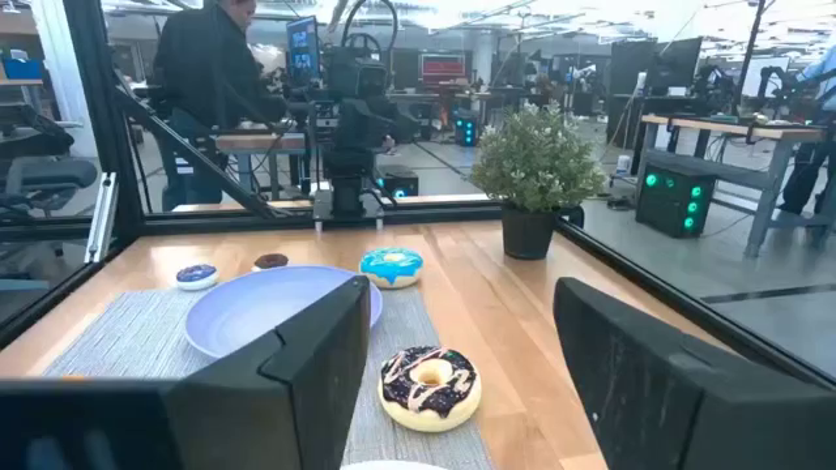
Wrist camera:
### If the gripper moved sideways into the blue donut at (x=389, y=263), which side of the gripper, right or left, would trail behind the contact, as the camera sees it?
A. right B. left
A

### Sorting detections by x ascending, would the lilac plate at (x=263, y=298) come after or before an object sitting exactly at the image centre?
A. before B. after
A

### If the lilac plate at (x=263, y=298) were slid straight up to the top edge of the photo, would it still be in the right half?
A. yes B. no
B

